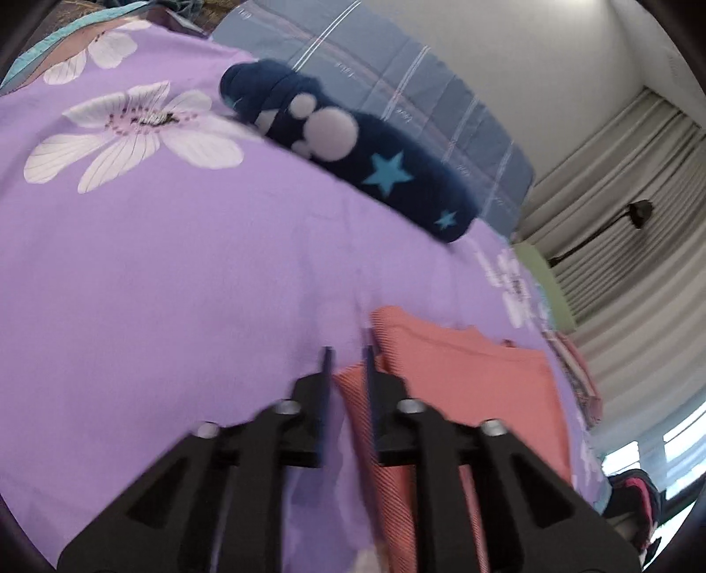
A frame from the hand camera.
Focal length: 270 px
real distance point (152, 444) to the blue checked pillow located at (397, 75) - 39.5 inches
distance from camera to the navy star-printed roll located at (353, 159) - 11.0 inches
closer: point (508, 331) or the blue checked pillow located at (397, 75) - point (508, 331)
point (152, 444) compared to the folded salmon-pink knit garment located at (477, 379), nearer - point (152, 444)
